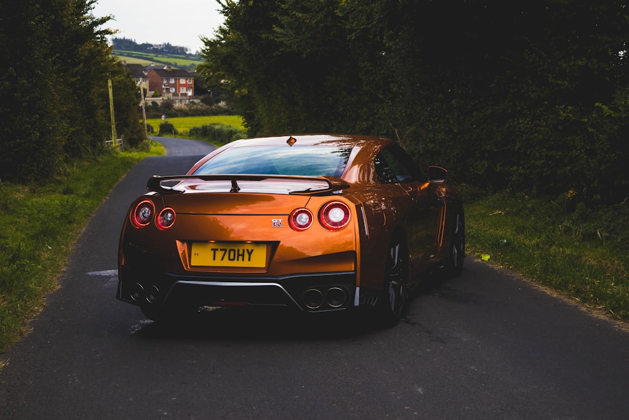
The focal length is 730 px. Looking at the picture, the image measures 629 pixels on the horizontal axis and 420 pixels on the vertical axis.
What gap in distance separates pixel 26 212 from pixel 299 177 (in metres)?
9.25

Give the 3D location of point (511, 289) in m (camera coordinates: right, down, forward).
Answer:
(1.88, 0.76, 6.95)

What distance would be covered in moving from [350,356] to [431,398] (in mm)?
897

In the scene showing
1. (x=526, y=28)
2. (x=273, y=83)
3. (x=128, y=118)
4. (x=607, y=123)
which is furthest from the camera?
(x=128, y=118)

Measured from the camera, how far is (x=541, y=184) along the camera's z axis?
10.7 metres

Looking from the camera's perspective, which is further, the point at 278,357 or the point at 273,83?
the point at 273,83

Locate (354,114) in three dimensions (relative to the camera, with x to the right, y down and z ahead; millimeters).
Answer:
(1117, -2655, 20297)

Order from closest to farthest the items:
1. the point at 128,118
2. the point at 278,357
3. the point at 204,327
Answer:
the point at 278,357
the point at 204,327
the point at 128,118

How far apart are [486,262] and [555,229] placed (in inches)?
63.3

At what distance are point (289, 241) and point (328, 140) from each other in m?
1.54

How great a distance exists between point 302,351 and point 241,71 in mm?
29171

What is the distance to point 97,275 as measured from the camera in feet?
25.6

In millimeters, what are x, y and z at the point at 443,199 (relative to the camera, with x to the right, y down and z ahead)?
(1244, -97, 7023)

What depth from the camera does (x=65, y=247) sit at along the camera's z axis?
975 centimetres

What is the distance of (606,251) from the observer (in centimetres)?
814

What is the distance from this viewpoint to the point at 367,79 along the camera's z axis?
61.0 feet

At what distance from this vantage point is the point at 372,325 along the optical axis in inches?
215

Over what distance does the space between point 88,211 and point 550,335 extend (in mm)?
10717

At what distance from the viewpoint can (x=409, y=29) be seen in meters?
13.6

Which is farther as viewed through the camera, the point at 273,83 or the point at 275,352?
the point at 273,83

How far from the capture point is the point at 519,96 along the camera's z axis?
1114 centimetres

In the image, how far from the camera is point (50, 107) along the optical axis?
17047mm

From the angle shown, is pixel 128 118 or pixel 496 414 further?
pixel 128 118
